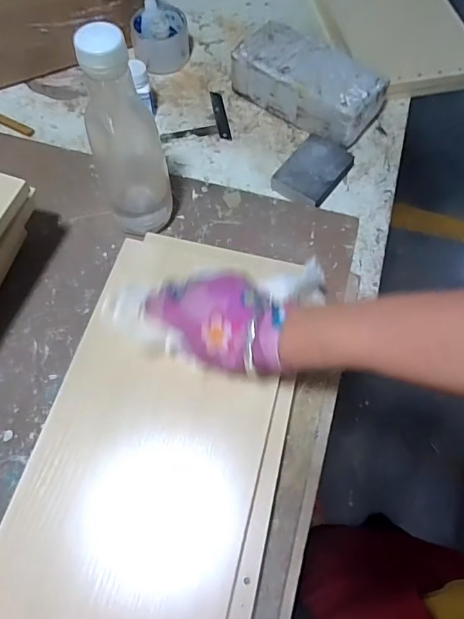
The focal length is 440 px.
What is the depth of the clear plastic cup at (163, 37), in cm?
66.8
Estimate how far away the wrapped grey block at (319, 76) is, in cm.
62.4
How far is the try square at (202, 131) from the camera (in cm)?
65.3
